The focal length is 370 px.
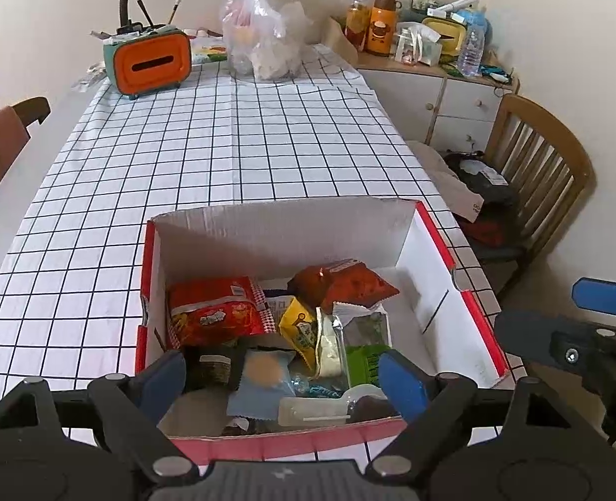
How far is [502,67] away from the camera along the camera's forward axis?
1122 millimetres

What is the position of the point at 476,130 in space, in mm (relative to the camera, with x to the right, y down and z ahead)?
(588, -417, 1163)

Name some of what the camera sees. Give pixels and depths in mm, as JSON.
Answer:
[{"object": "red-and-white cardboard box", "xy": [437, 253], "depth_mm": 357}, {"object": "yellow packet", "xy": [298, 327], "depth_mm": 341}, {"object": "orange tissue box", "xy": [149, 63], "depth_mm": 728}, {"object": "red bag", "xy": [214, 315], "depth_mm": 337}, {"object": "light blue biscuit packet", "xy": [259, 381], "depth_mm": 312}, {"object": "orange-red bag", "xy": [345, 283], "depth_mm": 360}]

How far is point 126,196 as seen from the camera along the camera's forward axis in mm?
523

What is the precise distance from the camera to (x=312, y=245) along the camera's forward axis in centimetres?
41.4

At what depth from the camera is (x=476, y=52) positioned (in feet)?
3.256

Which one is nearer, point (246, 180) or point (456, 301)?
point (456, 301)

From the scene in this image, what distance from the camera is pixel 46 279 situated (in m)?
0.401

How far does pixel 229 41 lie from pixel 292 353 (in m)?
0.772

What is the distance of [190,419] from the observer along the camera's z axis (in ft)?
1.026

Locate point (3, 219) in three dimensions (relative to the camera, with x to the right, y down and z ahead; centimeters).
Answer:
(-50.0, -5.8, 46.8)

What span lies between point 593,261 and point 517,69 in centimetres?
68.7

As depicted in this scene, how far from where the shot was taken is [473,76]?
3.430ft

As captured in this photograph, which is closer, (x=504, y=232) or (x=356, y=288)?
(x=356, y=288)

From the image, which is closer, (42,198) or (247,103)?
(42,198)

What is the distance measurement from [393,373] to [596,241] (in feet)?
3.469

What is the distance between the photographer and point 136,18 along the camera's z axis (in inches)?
38.30

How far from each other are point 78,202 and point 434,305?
52.5 centimetres
